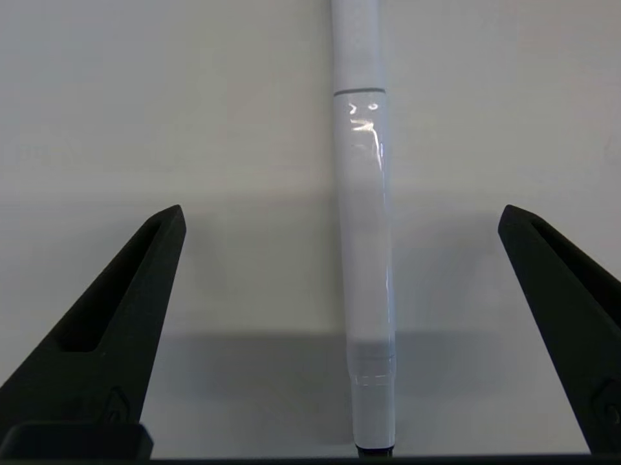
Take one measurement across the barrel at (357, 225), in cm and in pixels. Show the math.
Real size: about 1.6 cm
Edges: (339, 226), (389, 225)
Size in the image = sqrt((389 - 339)^2 + (226 - 225)^2) = 50 px
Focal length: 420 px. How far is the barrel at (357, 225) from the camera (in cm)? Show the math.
Distance from the camera = focal length * real size / size in the image = 420 * 1.6 / 50 = 13.4 cm
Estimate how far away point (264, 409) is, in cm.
14.7
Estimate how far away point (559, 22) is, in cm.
13.5
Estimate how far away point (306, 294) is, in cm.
14.3
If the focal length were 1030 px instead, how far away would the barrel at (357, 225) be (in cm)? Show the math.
Distance from the camera = focal length * real size / size in the image = 1030 * 1.6 / 50 = 33.0 cm
